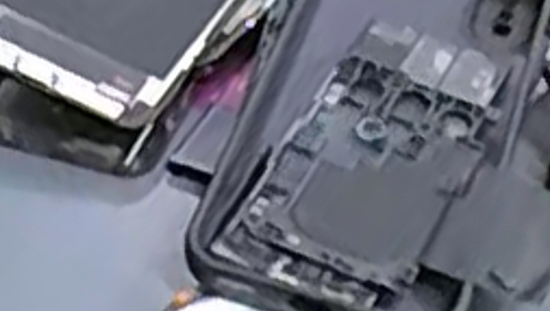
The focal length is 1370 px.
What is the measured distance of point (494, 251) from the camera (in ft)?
1.16

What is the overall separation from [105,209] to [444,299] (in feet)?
0.32

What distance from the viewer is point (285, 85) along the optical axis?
0.40 m

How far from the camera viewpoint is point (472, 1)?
0.42m

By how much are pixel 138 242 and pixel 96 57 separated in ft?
0.21

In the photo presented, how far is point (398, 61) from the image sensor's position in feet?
1.31

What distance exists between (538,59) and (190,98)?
0.333 ft

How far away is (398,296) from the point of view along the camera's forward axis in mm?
347

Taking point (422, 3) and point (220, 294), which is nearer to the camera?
point (220, 294)

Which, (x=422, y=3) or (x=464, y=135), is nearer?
(x=464, y=135)

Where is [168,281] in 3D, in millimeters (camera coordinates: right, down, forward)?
(-28, 33, 363)

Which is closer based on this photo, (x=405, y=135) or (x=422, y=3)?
(x=405, y=135)

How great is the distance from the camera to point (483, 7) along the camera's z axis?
16.63 inches

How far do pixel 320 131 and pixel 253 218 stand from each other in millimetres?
36

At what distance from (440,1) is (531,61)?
37 millimetres

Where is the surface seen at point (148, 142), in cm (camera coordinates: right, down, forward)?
(-3.7, -0.4, 40.0)

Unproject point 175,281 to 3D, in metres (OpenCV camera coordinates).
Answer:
(-0.026, 0.033, 0.363)

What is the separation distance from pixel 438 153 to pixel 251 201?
0.176 feet

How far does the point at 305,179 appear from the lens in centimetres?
36.9

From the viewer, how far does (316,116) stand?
38.3 centimetres

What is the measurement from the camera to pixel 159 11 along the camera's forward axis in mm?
421
